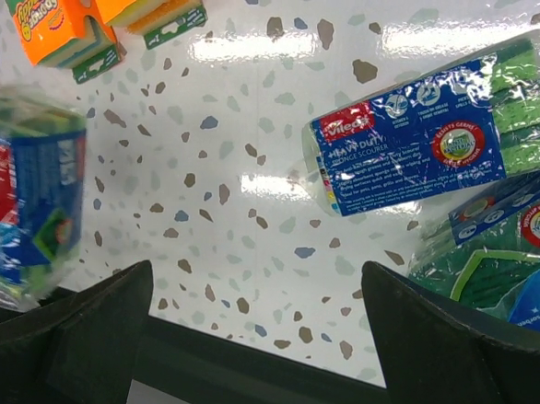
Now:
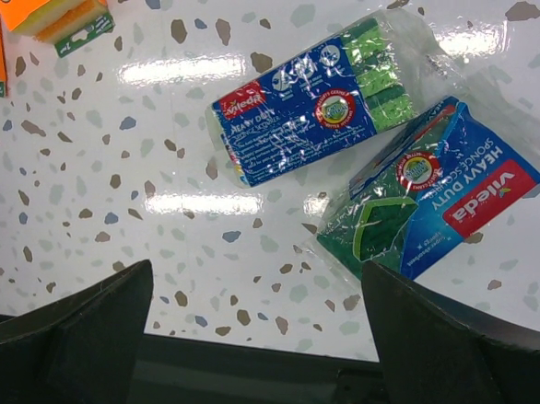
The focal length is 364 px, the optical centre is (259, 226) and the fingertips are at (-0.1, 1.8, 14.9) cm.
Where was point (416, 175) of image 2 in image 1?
out of view
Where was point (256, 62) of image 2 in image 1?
[358, 70]
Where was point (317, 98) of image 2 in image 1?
[438, 130]
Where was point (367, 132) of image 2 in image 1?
[493, 174]
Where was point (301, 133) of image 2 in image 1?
[411, 167]
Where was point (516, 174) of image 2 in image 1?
out of view
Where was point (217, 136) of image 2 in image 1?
[310, 156]
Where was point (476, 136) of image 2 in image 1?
out of view
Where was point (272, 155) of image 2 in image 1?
[372, 186]
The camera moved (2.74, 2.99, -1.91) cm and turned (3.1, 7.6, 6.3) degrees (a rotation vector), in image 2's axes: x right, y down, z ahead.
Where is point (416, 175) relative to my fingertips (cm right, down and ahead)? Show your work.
Match in image 1: out of view, so can't triangulate
Depth: about 22.6 cm
Right of the camera = (x - centre x) * depth / focal length = (416 - 259) * 22.6 / 364 = 9.7 cm
Down from the camera = (y - centre y) * depth / focal length = (175 - 226) * 22.6 / 364 = -3.2 cm
From the fingertips = (right, down, depth) - fingertips = (9.7, -3.2, 22.6) - (-0.1, 1.8, 14.9) = (9.8, -5.0, 7.7) cm
Between the fingers? no
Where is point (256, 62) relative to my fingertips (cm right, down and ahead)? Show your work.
Match in image 1: (358, 70)
Lens distortion: small
With the camera's turn undone = (358, 70) rotated by (-3.1, -7.6, -6.3) degrees = (291, 89)
Disparity in x = 291 - 256 = 35 px
Pixels from centre = 291 - 259 = 32 px
Depth = (focal length * move right - pixels from centre * move ahead) / disparity = (364 * 2.74 - 32 * (-1.91)) / 35 = (997.36 - (-61.12)) / 35 = 1058.48 / 35 = 30.2 cm
Right of the camera: about -0.3 cm
Down from the camera: about -13.8 cm
From the fingertips = (right, down, depth) - fingertips = (-0.3, -13.8, 30.2) - (-0.1, 1.8, 14.9) = (-0.2, -15.6, 15.3) cm
Between the fingers? no
